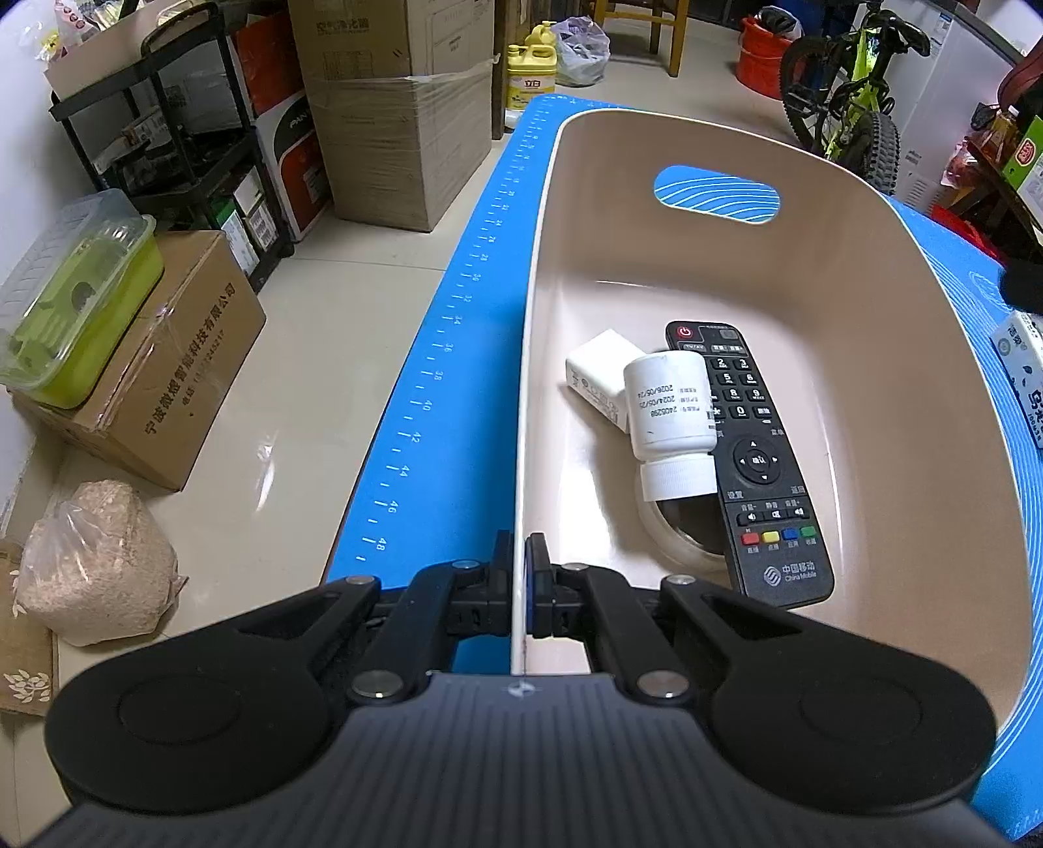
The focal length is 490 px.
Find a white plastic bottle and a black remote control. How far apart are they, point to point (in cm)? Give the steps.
White plastic bottle: at (667, 409), depth ≈ 19.4 cm
Black remote control: at (750, 457), depth ≈ 20.9 cm
Gap in the image plane ≈ 5.1 cm
Depth gap = 20.9 - 19.4 = 1.5 cm
Distance = √(gap in the image plane² + depth gap²) = √(5.1² + 1.5²) = 5.3 cm
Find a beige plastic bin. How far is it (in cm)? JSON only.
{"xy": [913, 366], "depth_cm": 19.4}
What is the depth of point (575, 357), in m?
0.249
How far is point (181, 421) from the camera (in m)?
0.657
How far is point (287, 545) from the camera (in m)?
0.662
